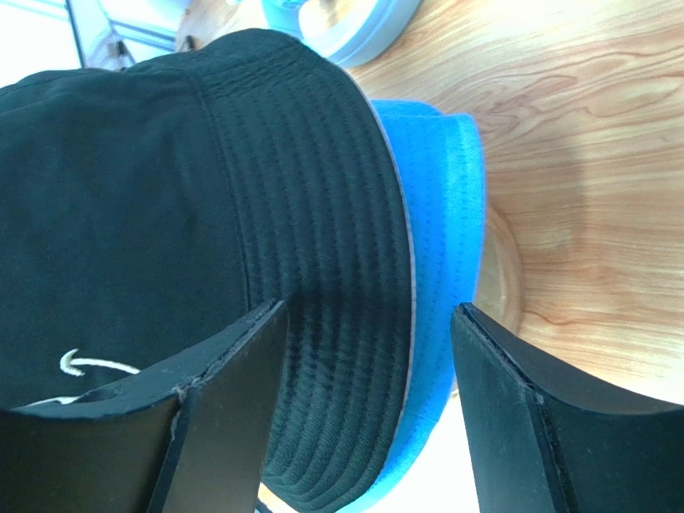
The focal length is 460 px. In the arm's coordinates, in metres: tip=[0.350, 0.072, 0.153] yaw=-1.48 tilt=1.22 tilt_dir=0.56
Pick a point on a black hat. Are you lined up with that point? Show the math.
Black hat: at (159, 194)
Going straight down, the gripper lands at: (390, 307)
Offset right in the image ~ -0.039 m
Offset up in the image ~ 0.037 m
Image right, in the arm's axes = (cos(yaw), sin(yaw)) = (cos(-1.48), sin(-1.48)) = (0.091, -0.996)
Image up, in the arm's axes = (-sin(yaw), cos(yaw)) = (0.996, 0.091)
Move = offset right * image right + offset up * image up = -0.039 * (0.091, -0.996) + 0.037 * (0.996, 0.091) = (0.033, 0.042) m
Goal = tip + move = (0.350, 0.072) + (0.033, 0.042) = (0.383, 0.114) m
Length of the move = sqrt(0.033**2 + 0.042**2) = 0.053 m
Lined up (within 0.02 m)? 0.053 >= 0.02, so no
